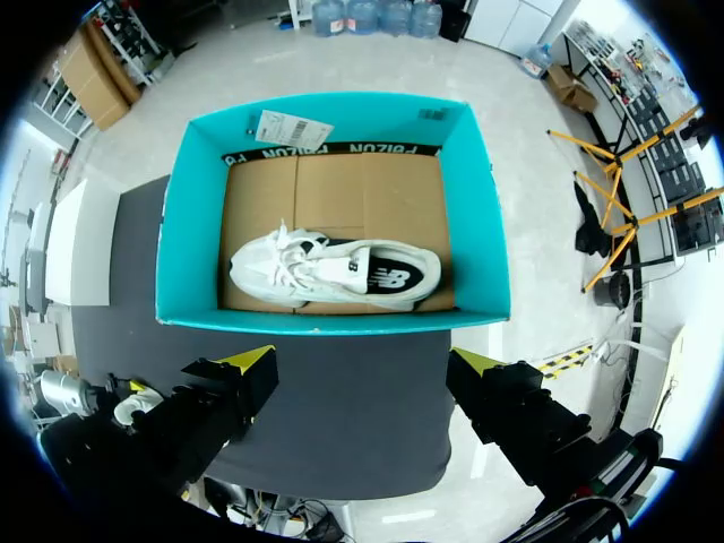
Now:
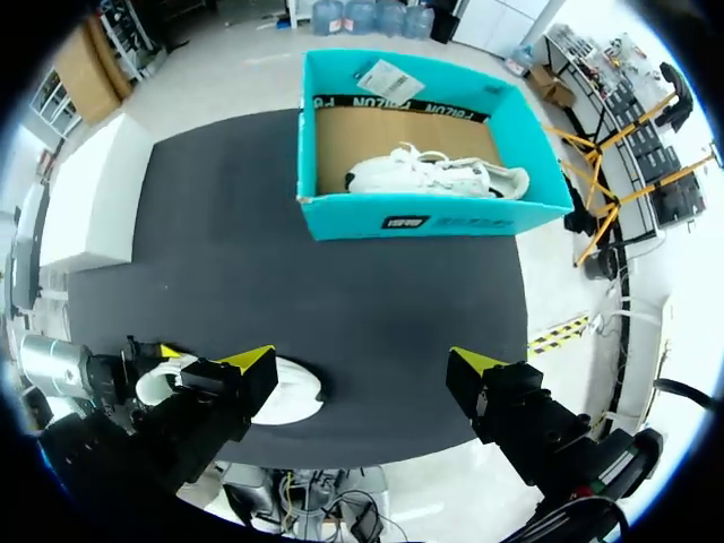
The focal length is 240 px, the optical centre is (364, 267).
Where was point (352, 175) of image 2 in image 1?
[231, 265]
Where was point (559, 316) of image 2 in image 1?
[559, 345]
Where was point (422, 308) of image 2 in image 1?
[313, 388]
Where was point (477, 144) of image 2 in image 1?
[418, 189]
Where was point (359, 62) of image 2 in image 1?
[244, 118]
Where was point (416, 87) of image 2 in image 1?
[324, 130]
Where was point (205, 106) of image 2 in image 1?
hidden
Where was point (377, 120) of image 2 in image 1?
[288, 174]
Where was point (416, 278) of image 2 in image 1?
[308, 361]
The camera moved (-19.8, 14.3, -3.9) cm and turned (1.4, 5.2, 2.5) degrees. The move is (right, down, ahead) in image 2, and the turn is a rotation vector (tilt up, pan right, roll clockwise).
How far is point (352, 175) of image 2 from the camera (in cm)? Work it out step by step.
In image 1: (231, 265)
Lens distortion: too large to triangulate
Depth by eye ~ 32.6 cm
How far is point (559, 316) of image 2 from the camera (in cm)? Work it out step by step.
In image 1: (559, 345)
Lens distortion: too large to triangulate
Depth by eye ~ 126.0 cm
